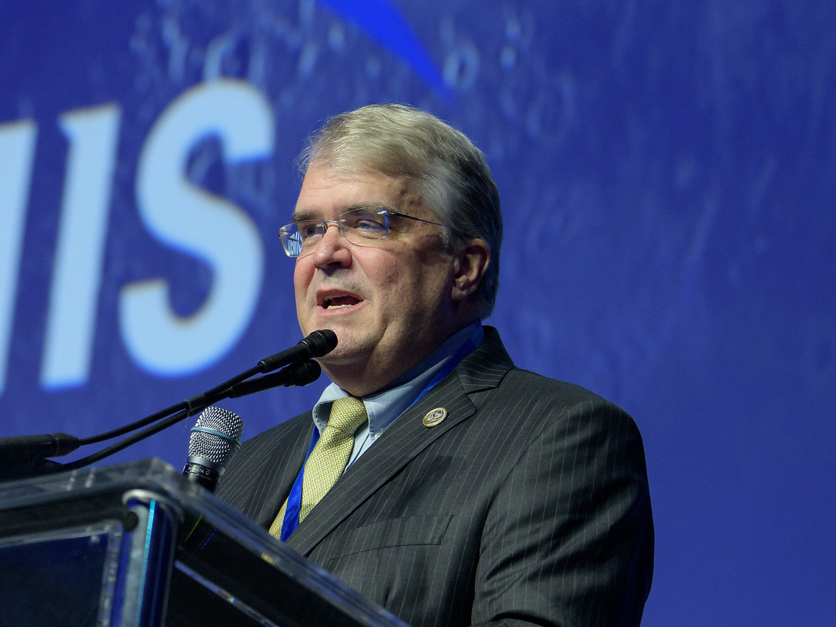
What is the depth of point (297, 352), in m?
4.12
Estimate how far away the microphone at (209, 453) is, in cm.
409.4
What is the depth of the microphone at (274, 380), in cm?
411.3
